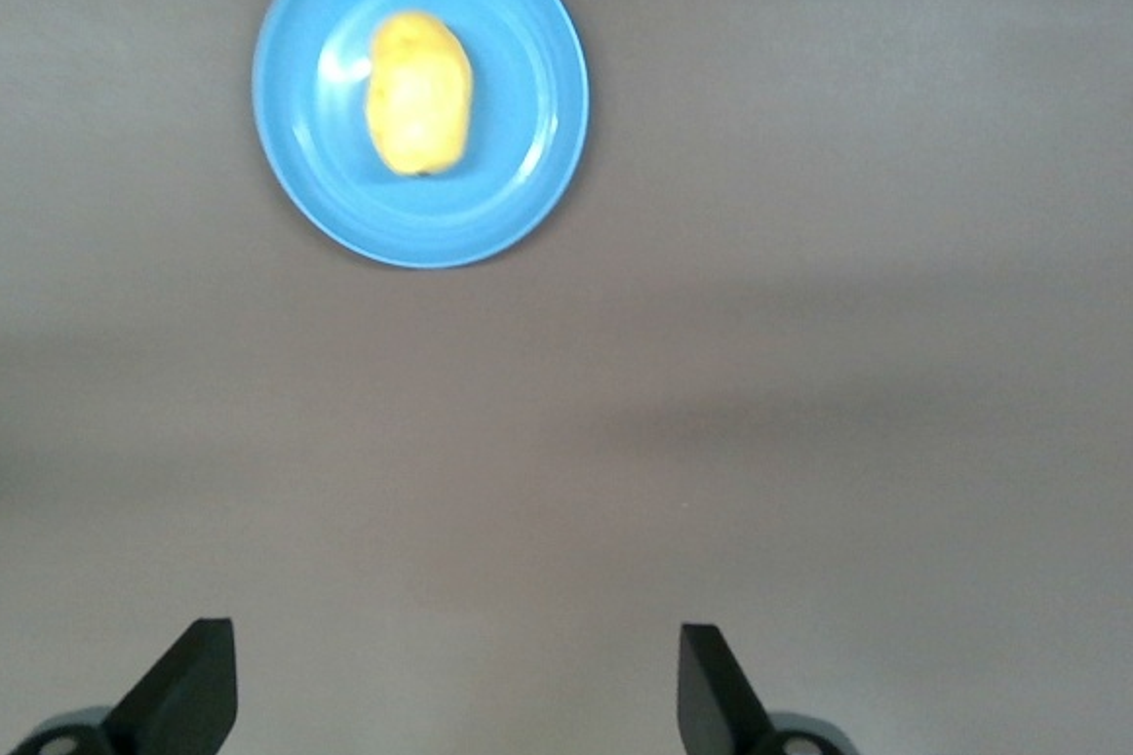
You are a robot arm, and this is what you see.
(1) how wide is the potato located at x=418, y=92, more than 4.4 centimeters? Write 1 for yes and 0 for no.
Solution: 1
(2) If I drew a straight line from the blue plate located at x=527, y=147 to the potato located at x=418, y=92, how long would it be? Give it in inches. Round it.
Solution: 3 inches
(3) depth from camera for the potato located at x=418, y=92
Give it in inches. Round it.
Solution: 16 inches
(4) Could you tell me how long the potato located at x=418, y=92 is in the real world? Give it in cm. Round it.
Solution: 9 centimeters
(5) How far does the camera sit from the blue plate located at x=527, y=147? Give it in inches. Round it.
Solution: 19 inches
